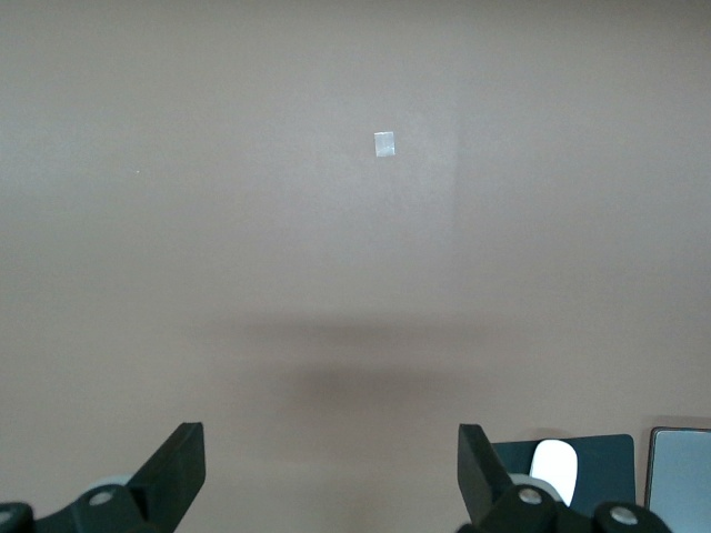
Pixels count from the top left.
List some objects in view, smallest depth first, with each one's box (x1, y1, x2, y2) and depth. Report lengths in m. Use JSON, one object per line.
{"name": "small white square sticker", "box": [374, 132, 395, 157], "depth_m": 0.544}
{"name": "white computer mouse", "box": [530, 440, 578, 506], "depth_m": 0.559}
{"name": "gray tablet", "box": [645, 428, 711, 533], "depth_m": 0.560}
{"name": "dark mouse pad", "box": [493, 434, 635, 516], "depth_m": 0.571}

